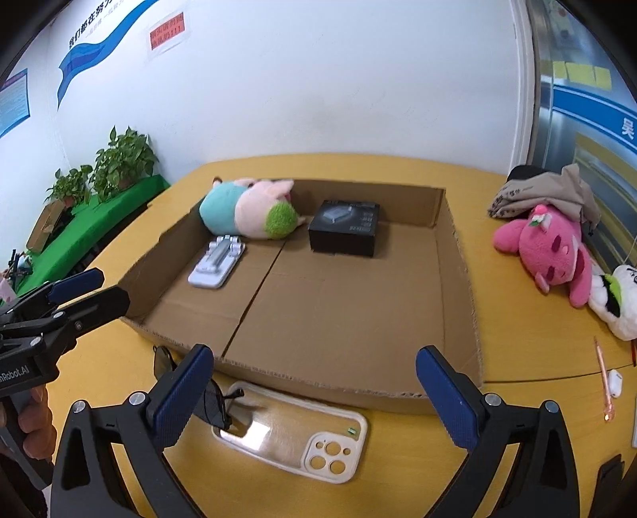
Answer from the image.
distance from the white stand at pixel [217, 261] to the plush pig at pixel [251, 209]: 99 millimeters.
camera range to the black box at pixel [344, 233]: 351 millimeters.
the white stand at pixel [217, 261] distance to camera: 366 millimeters.
the spot at pixel [495, 264] z distance from camera: 340 millimeters.
